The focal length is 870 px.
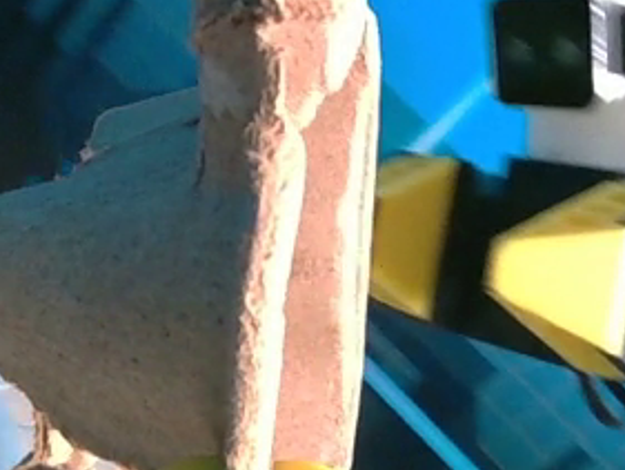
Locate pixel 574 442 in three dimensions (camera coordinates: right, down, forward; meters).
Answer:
(0.224, 0.177, 0.773)

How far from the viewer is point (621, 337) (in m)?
0.24

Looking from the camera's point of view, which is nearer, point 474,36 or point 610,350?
point 610,350

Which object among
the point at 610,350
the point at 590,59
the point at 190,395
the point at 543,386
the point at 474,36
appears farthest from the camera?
the point at 543,386

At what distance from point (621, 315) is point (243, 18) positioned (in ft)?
0.61

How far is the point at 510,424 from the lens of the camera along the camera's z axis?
0.78m

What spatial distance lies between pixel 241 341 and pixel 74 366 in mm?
30

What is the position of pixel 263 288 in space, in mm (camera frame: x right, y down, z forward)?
(-4, 5, 78)

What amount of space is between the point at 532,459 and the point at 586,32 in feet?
1.87

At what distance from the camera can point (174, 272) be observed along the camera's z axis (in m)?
0.09

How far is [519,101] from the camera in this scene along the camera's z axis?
31.5cm

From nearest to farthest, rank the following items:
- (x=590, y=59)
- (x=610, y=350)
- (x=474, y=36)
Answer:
(x=610, y=350) → (x=590, y=59) → (x=474, y=36)

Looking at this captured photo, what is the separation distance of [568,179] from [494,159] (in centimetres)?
41.9

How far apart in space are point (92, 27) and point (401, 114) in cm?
31.1

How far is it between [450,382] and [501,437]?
0.07 metres

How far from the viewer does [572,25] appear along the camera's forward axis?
0.965 ft

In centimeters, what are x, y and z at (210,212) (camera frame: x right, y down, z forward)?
(-1.0, -0.2, 8.5)

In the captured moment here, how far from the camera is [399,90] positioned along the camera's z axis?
2.359 feet

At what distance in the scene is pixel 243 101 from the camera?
80 millimetres

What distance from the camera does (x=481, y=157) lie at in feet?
2.35

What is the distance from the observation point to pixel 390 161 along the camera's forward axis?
12.31 inches

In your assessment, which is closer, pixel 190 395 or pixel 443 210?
pixel 190 395

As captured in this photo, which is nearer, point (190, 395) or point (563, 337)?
point (190, 395)
